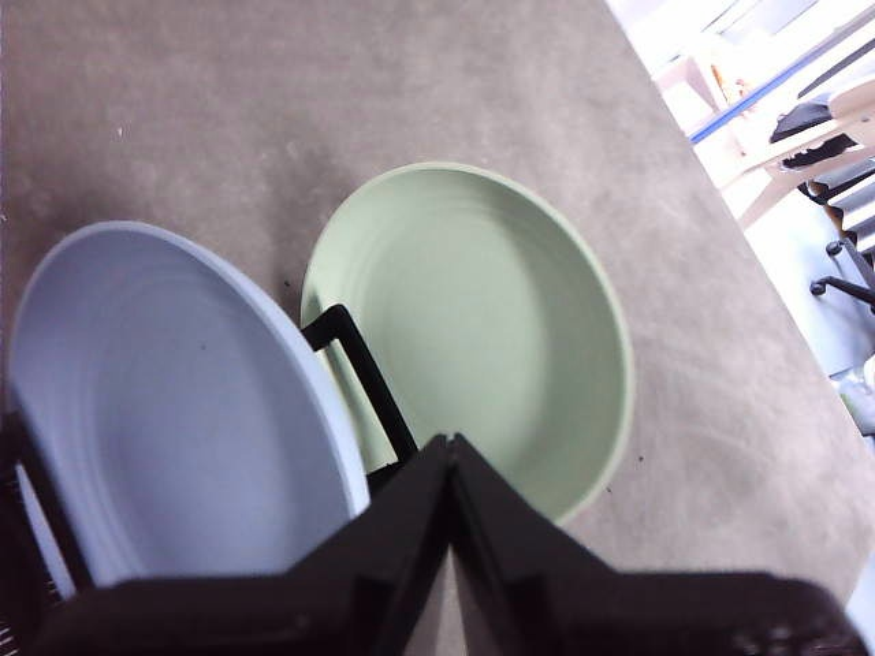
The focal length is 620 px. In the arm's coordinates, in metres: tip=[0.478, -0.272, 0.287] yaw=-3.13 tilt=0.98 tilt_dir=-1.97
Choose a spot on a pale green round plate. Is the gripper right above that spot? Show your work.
Pale green round plate: pixel (484, 308)
Going straight down, the gripper lands at: (256, 571)
Offset right in the picture ≈ 0.096 m
Offset up in the picture ≈ 0.133 m
Picture right, in the arm's axes = (cos(yaw), sin(yaw)) = (cos(-3.13), sin(-3.13)) = (-1.000, -0.012)
Picture up, in the arm's axes = (-sin(yaw), cos(yaw)) = (0.012, -1.000)
Move = offset right × picture right + offset up × picture up = 0.096 × (-1.000, -0.012) + 0.133 × (0.012, -1.000) = (-0.094, -0.134) m
New position = tip + move = (0.478, -0.272) + (-0.094, -0.134) = (0.384, -0.406) m
Distance to move = √((-0.094)² + (-0.134)²) = 0.164 m
Lined up (within 0.02 m)? 0.164 ≥ 0.02, so no
